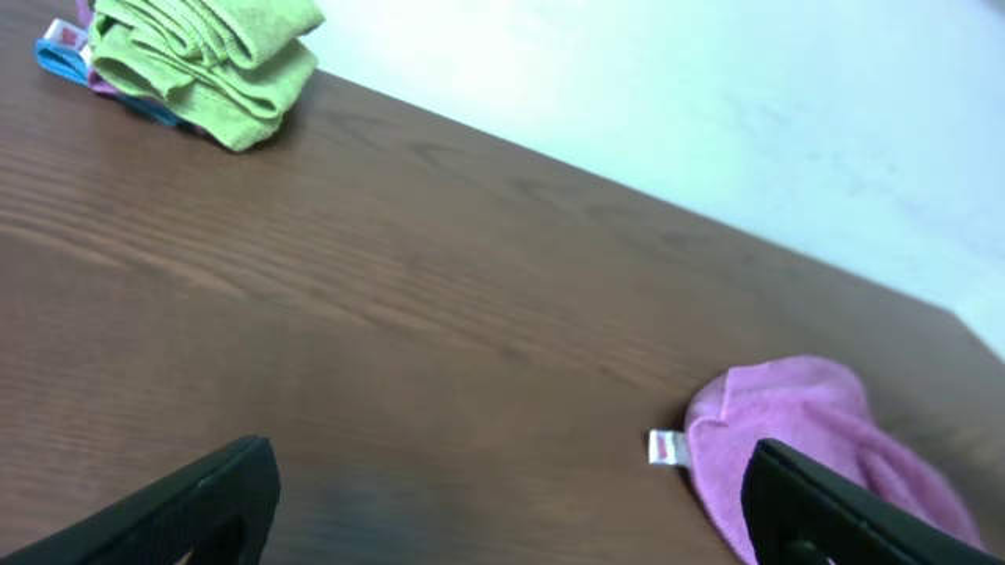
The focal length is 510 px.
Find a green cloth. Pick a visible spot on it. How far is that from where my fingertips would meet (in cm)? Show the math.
Where the fingertips would meet: pixel (501, 463), depth ≈ 9.5 cm
Green cloth: pixel (228, 71), depth ≈ 35.4 cm
Forward = object depth - fingertip depth = 35.4 - 9.5 = 25.9 cm
Right of the fingertips ≈ -19.4 cm
Down from the fingertips ≈ -18.2 cm
Total distance = √(forward² + right² + down²) = √(25.9² + (-19.4)² + (-18.2)²) = 37.1 cm
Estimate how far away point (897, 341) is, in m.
0.70
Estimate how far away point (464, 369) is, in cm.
32.5
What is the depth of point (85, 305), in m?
0.25
